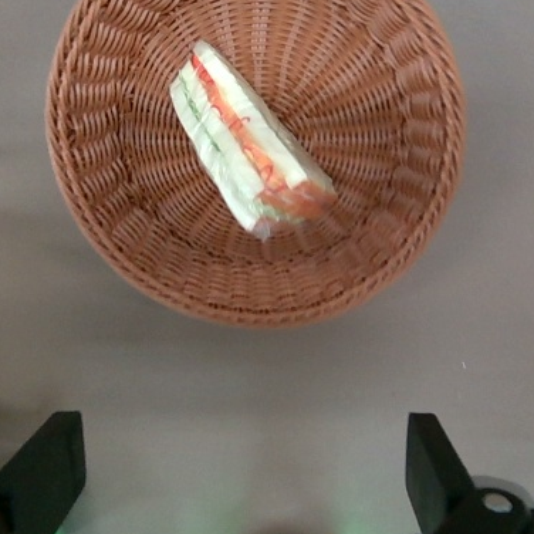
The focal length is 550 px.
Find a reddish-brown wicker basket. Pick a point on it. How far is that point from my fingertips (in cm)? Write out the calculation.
Where the fingertips would meet: pixel (249, 421), depth ≈ 16.3 cm
Reddish-brown wicker basket: pixel (325, 27), depth ≈ 39.6 cm
Ahead = object depth - fingertip depth = 39.6 - 16.3 = 23.3 cm
Right of the fingertips ≈ 3.7 cm
Down from the fingertips ≈ -20.9 cm
Total distance = sqrt(ahead^2 + right^2 + down^2) = sqrt(23.3^2 + 3.7^2 + (-20.9)^2) = 31.5 cm
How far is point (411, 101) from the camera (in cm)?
40.6
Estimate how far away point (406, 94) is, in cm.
40.8
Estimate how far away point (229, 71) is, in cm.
36.8
